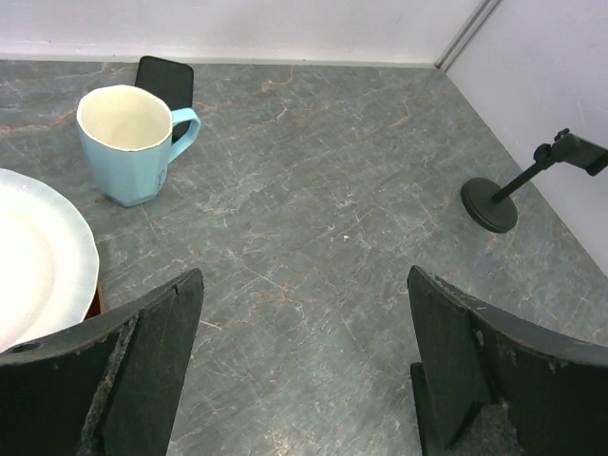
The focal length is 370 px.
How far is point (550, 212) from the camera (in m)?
0.737
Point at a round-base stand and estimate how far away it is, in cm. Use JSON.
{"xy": [497, 218], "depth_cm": 63.6}
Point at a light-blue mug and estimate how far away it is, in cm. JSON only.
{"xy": [125, 123], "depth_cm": 38.3}
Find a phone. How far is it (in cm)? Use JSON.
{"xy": [167, 80], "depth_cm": 52.6}
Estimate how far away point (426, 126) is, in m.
0.729
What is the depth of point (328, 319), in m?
0.439
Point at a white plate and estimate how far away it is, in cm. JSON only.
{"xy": [49, 260], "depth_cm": 31.5}
